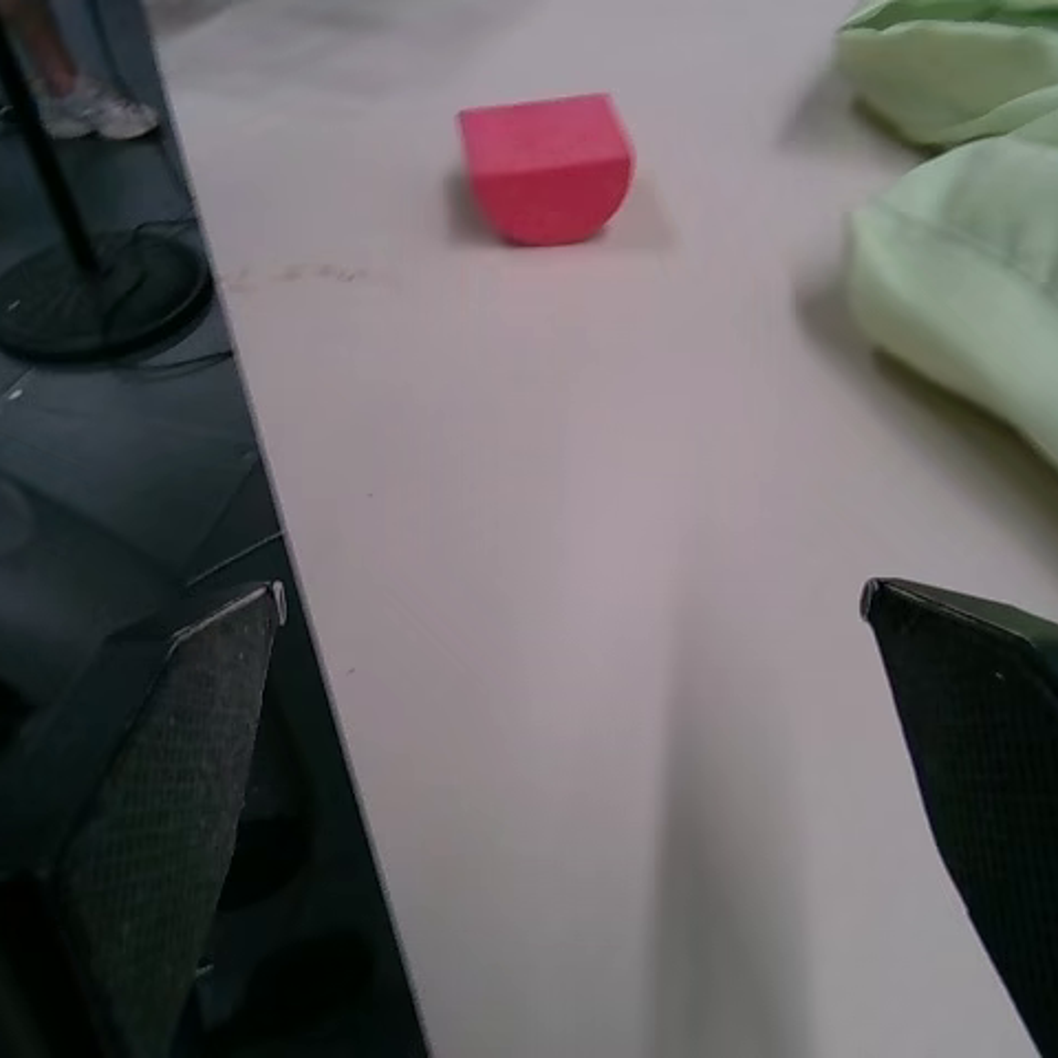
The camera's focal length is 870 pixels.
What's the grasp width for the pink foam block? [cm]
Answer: 4.7 centimetres
